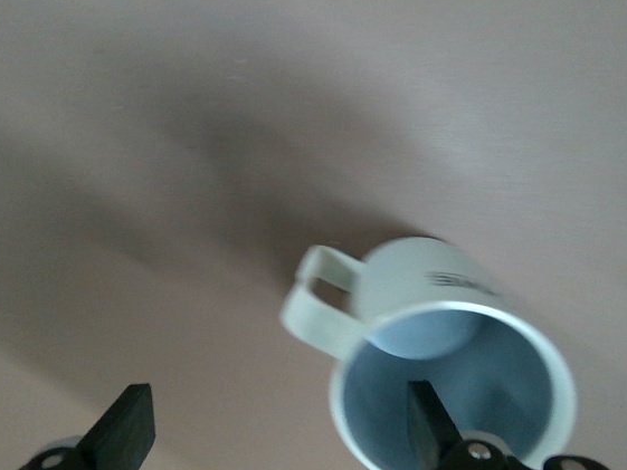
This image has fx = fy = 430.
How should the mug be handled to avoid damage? Grip it gently and don't drop it.
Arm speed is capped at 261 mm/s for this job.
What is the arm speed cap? 261 mm/s
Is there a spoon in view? No, there isn't.
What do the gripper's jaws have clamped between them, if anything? Nothing; the jaws are open.
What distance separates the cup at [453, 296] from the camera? Approx. 14.9cm
